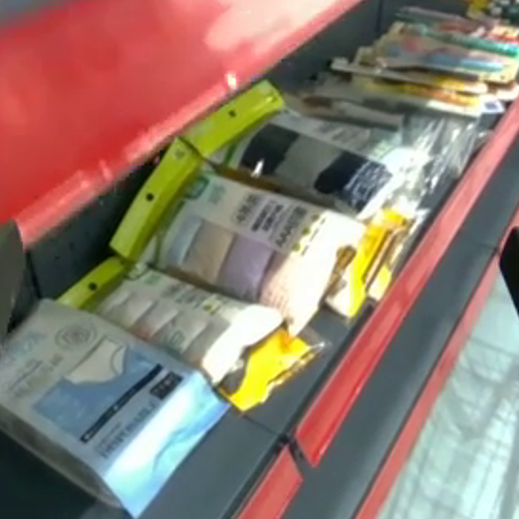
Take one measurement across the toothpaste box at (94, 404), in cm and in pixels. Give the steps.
Actual size ≈ 12.5 cm
Edge pixels: (52, 467), (139, 340)
Apparent size = √((139 − 52)² + (467 − 340)²) = 154 px
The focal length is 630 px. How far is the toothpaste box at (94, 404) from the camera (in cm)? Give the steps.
Depth = focal length × actual size / apparent size = 630 × 12.5 / 154 = 51.1 cm
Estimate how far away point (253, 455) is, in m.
0.52
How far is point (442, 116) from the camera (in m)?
0.81
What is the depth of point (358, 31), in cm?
106.2
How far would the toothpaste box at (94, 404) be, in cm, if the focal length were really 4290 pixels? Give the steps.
Depth = focal length × actual size / apparent size = 4290 × 12.5 / 154 = 348.2 cm
